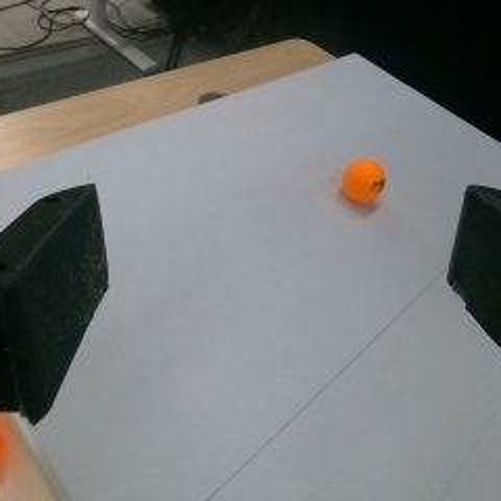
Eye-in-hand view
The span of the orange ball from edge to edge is 1.5 in.
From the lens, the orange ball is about 16.1 in away.
